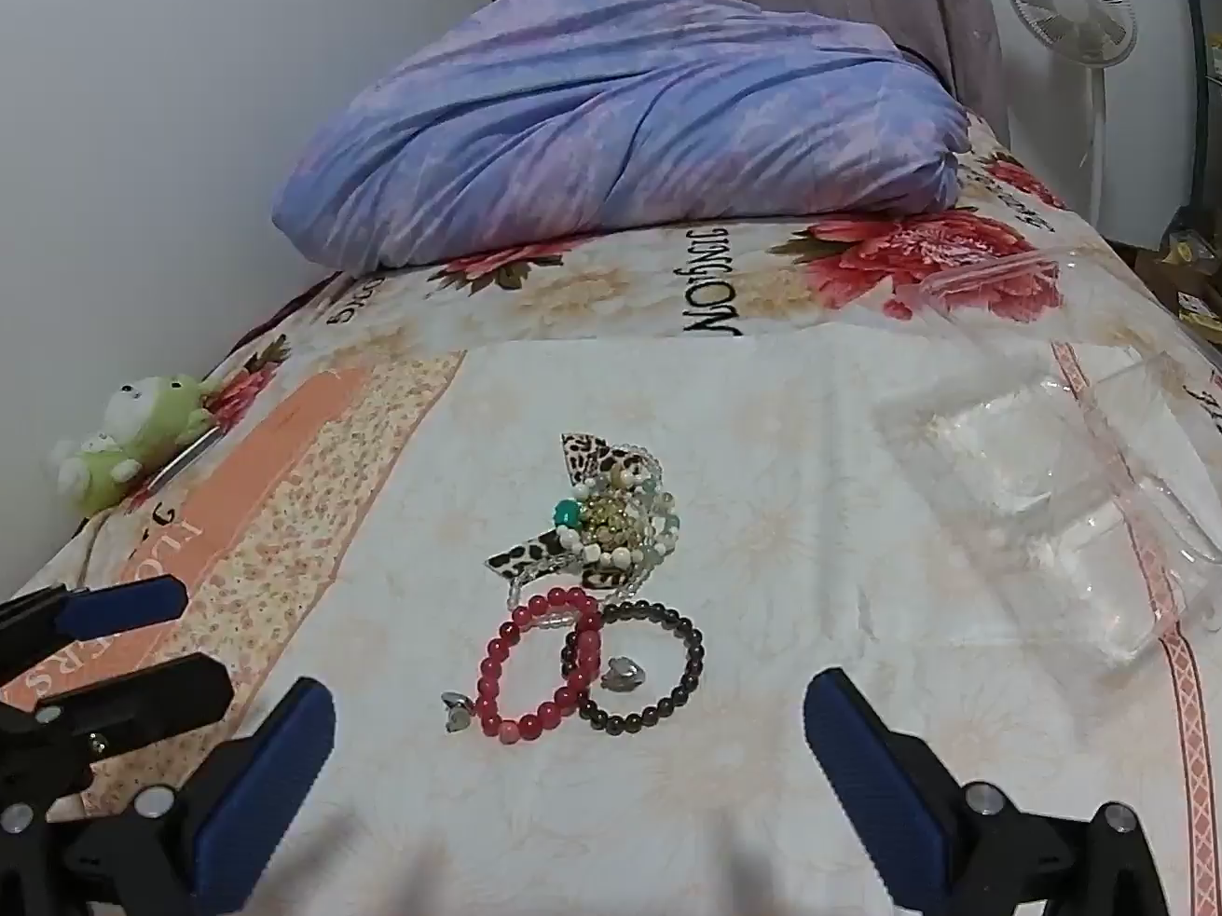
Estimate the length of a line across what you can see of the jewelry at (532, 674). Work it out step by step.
Actual size ≈ 8.0 cm
Edge pixels: (484, 733), (594, 599)
Size in the image = √((594 - 484)² + (733 - 599)²) = 173 px
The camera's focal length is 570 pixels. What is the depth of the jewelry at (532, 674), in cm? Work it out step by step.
Distance = focal length × actual size / size in the image = 570 × 8.0 / 173 = 26.4 cm
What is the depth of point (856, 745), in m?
0.084
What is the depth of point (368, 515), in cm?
36.1
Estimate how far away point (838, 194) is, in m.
0.461
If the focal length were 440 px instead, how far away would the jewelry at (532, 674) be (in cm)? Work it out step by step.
Distance = focal length × actual size / size in the image = 440 × 8.0 / 173 = 20.3 cm
